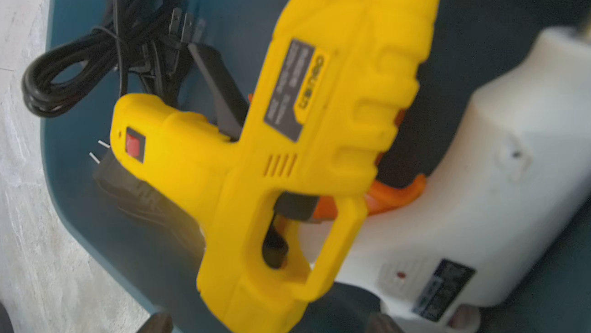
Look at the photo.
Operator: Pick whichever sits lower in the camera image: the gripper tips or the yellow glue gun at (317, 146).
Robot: the gripper tips
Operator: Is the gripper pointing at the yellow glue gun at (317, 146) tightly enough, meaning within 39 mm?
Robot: no
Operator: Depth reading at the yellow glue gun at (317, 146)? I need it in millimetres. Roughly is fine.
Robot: 71 mm
